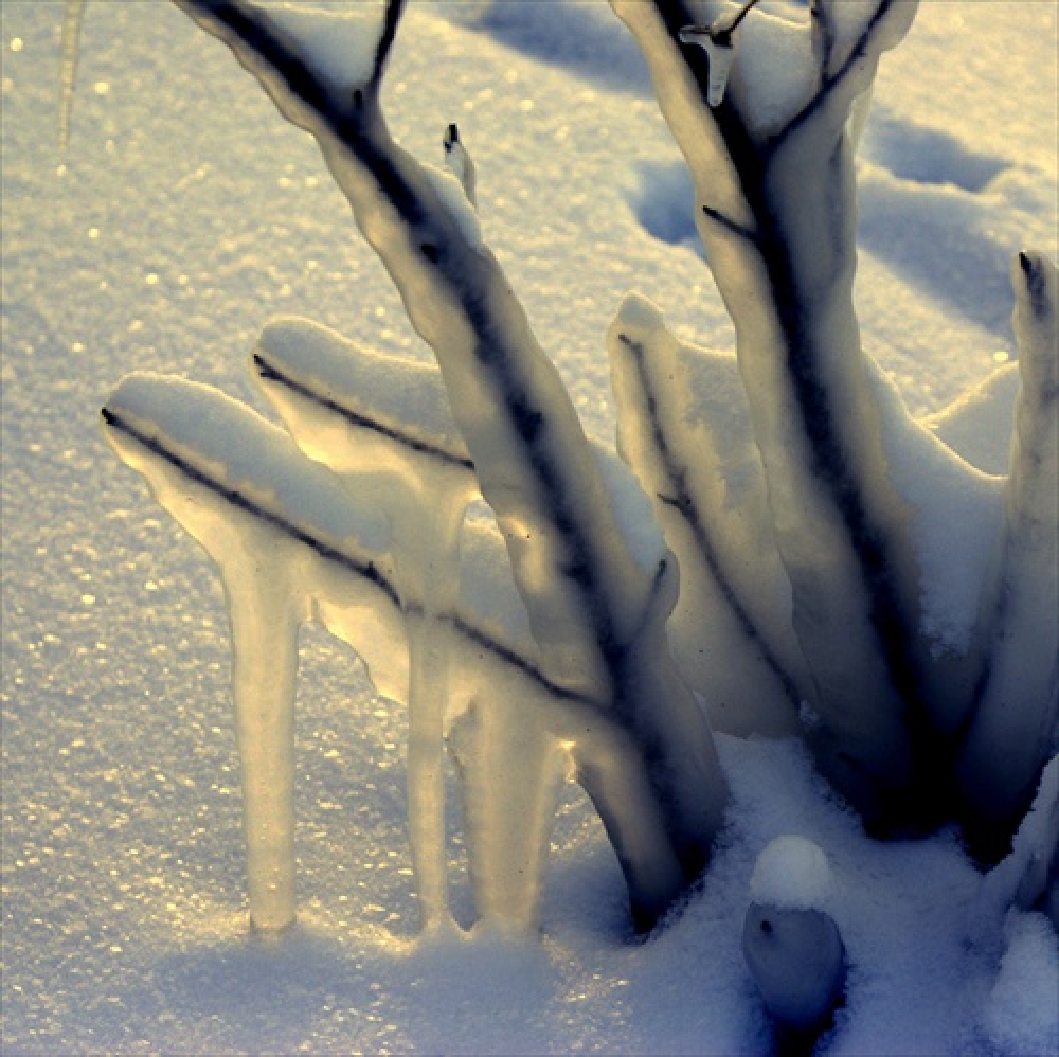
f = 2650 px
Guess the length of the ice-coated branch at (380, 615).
close to 27.0 cm
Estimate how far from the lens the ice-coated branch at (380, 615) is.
I'd estimate 97.3 cm.
